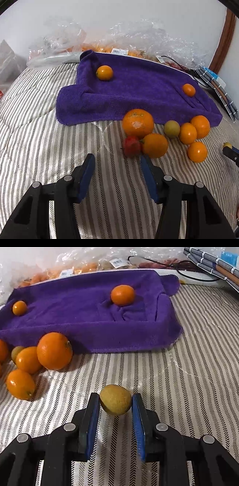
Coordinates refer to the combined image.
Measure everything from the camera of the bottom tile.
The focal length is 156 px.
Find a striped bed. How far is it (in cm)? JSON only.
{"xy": [226, 388], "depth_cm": 12.8}
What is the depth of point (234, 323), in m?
0.196
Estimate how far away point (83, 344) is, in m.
0.178
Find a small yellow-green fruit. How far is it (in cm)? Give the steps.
Position in the image: (115, 400)
Edges: (115, 384), (115, 415)
Size in the image = 415 − 384 = 31 px
True size ≈ 2.3 cm
Distance = focal length × true size / size in the image = 156 × 2.3 / 31 = 11.6 cm
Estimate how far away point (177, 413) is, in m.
0.122
